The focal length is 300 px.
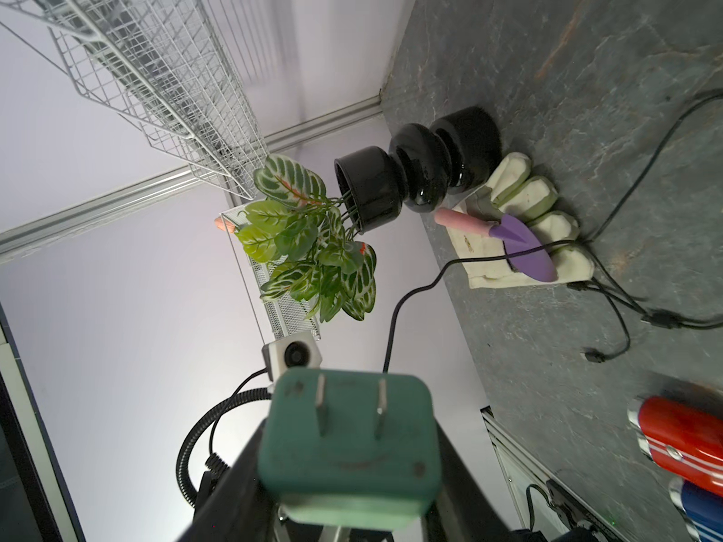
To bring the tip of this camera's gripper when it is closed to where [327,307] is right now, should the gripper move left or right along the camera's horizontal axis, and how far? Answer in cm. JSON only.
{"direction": "left", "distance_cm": 3.4}

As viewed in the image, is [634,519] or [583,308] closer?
[583,308]

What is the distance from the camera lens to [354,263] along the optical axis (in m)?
0.307

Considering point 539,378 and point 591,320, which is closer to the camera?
point 591,320

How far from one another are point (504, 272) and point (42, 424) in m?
1.003

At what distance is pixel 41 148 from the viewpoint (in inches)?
17.28

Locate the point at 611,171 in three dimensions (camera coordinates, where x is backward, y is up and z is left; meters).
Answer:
(-0.252, 0.074, -0.197)

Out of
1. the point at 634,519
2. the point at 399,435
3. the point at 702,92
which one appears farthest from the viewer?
the point at 634,519

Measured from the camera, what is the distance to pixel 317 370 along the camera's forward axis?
2.96 inches

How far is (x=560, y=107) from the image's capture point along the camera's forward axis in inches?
10.72

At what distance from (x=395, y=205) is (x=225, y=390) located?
0.584 metres

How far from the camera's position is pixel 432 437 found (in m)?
0.068

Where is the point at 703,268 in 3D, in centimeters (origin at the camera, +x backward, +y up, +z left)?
(-21.9, 0.2, -22.9)

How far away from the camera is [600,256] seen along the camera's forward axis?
29.0 cm

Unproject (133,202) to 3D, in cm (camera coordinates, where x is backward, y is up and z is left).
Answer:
(-64.7, 14.5, 51.2)

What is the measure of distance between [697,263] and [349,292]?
262mm

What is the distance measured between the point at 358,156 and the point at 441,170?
0.313ft

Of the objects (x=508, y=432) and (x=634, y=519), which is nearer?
(x=634, y=519)

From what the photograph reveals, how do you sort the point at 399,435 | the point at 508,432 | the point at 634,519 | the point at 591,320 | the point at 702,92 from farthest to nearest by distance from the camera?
the point at 508,432 → the point at 634,519 → the point at 591,320 → the point at 702,92 → the point at 399,435

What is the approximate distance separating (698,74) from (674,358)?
19.6 cm

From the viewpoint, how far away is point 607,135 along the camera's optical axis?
0.244m

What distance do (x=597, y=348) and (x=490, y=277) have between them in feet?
0.511

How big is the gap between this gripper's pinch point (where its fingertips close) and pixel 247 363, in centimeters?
66.8

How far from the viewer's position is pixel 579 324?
347 millimetres

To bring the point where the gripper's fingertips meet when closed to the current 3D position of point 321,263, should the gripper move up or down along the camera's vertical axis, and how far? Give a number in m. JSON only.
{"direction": "up", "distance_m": 0.056}

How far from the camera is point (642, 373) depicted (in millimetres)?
295

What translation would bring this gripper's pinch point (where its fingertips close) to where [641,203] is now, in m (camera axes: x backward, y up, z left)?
(-0.143, 0.096, -0.214)
